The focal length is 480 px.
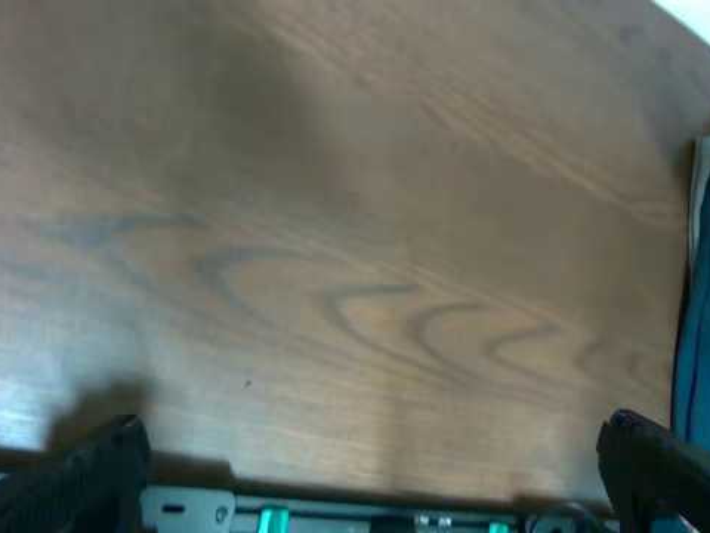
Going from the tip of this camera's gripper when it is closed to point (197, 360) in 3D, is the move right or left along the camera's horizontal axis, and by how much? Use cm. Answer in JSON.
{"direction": "left", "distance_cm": 13.1}

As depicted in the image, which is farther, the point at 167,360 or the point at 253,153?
the point at 253,153

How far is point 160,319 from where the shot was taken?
1.274ft

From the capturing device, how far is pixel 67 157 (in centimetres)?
37.4

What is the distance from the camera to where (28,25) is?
37.2 centimetres

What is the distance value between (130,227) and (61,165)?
0.066m

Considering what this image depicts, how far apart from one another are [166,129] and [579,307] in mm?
492

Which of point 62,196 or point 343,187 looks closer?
point 62,196

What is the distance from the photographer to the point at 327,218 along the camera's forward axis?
0.454 m

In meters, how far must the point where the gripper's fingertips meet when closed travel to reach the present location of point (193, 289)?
0.335

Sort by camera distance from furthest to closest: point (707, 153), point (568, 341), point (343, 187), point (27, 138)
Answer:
point (707, 153) → point (568, 341) → point (343, 187) → point (27, 138)

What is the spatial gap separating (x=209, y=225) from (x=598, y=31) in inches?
23.08

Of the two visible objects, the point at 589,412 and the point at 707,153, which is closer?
the point at 589,412

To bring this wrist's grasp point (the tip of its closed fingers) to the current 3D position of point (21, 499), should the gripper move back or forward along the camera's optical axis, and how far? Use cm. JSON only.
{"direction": "back", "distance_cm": 3.2}

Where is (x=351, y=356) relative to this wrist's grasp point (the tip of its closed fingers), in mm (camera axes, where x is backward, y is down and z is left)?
(-355, 50, 6)

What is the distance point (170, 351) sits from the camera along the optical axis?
0.389 meters

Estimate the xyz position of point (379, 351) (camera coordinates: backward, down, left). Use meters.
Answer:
(-0.462, 0.082, -0.024)

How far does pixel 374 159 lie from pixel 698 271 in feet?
1.666

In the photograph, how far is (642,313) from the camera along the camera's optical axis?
2.048ft

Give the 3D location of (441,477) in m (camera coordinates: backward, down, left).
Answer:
(-0.477, 0.212, -0.087)

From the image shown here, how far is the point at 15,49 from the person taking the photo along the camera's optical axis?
14.46 inches

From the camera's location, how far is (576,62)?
0.617 m

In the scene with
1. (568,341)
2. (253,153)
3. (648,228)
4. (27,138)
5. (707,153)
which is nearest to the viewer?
(27,138)

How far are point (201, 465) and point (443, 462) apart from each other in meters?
0.233

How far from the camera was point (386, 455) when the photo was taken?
1.495 ft

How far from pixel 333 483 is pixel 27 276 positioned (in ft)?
0.980

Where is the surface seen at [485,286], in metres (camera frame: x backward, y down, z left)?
(-0.522, 0.022, -0.144)
